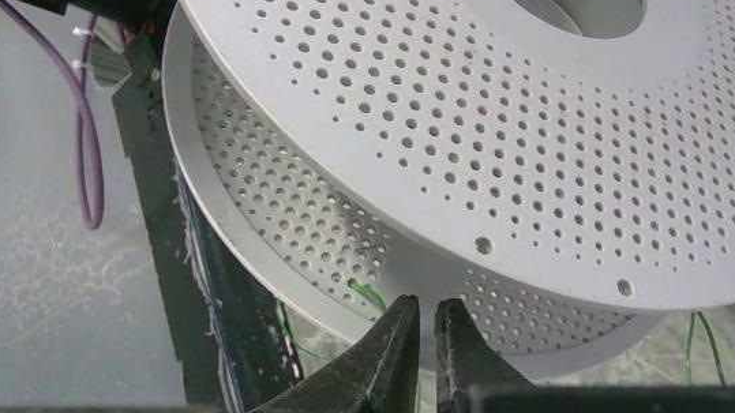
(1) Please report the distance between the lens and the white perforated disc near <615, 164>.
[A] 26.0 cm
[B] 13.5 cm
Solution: [B] 13.5 cm
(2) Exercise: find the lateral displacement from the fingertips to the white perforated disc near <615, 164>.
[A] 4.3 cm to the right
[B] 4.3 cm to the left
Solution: [A] 4.3 cm to the right
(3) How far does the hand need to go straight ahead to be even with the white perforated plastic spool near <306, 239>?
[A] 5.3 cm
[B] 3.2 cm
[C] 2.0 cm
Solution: [B] 3.2 cm
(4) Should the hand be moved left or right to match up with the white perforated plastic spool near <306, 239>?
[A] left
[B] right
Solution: [A] left
